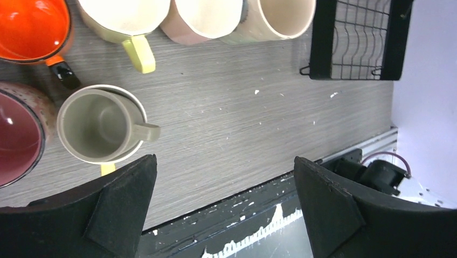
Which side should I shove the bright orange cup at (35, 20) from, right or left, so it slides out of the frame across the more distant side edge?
left
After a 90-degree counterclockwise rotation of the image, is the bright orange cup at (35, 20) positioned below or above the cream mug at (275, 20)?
below
